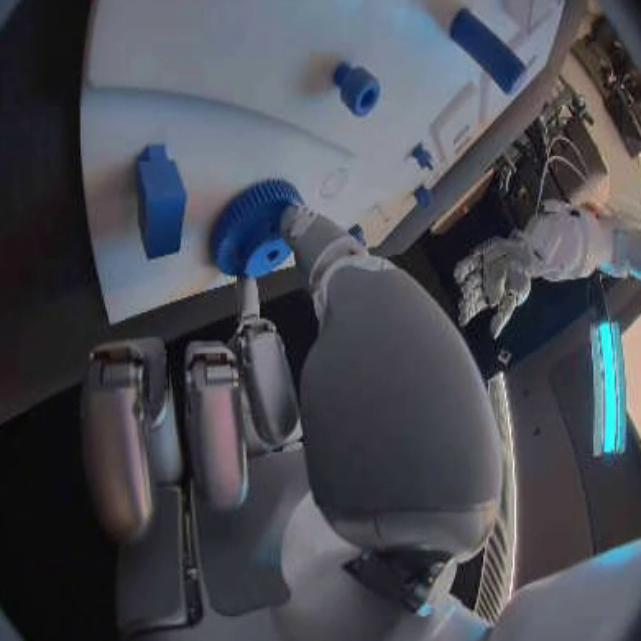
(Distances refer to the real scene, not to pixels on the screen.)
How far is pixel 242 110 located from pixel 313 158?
57mm

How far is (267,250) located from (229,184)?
0.122 feet

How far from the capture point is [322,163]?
123 mm

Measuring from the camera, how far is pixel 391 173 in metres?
0.196

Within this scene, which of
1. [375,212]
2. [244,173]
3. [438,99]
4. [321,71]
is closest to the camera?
[321,71]

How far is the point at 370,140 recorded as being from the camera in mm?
129

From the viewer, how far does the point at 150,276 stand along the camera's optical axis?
0.096 metres

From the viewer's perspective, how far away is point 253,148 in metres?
0.083

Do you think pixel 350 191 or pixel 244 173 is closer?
pixel 244 173

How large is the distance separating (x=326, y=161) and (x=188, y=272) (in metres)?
0.101

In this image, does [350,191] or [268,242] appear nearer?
[268,242]

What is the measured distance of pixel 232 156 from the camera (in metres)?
0.080

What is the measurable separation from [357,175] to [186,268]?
0.447 ft

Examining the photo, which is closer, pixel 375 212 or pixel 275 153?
pixel 275 153

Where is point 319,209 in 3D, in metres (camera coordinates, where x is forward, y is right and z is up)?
(0.170, 0.000, 0.071)

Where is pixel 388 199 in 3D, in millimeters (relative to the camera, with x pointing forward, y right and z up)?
(249, 84, 117)

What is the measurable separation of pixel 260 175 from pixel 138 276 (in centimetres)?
7.6

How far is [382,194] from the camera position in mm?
224

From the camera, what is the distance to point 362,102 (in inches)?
2.64

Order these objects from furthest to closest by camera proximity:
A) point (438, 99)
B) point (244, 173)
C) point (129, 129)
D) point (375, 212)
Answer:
point (375, 212)
point (438, 99)
point (244, 173)
point (129, 129)

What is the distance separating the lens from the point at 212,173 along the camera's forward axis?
79 mm

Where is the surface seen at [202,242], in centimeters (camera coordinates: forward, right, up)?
(10.9, -6.4, 3.5)

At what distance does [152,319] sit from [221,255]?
0.230 feet
